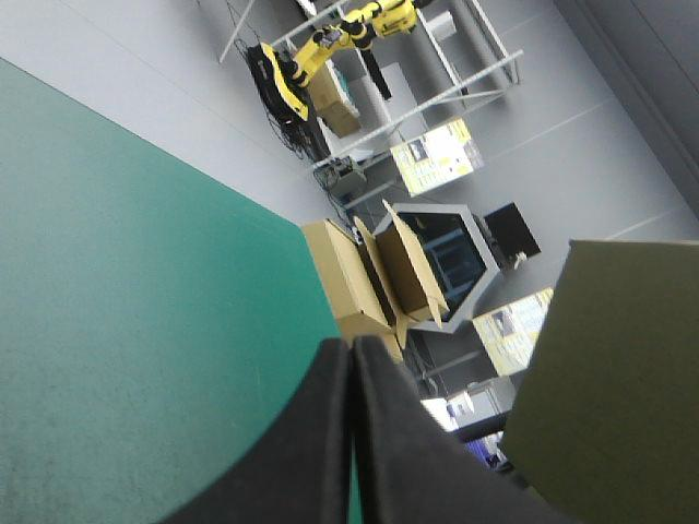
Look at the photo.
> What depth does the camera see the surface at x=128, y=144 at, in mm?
605 mm
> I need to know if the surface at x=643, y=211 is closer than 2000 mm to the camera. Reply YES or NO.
NO
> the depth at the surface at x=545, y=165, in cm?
344.4 cm
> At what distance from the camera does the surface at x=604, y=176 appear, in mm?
3329 mm
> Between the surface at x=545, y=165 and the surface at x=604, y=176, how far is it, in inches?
13.6 in
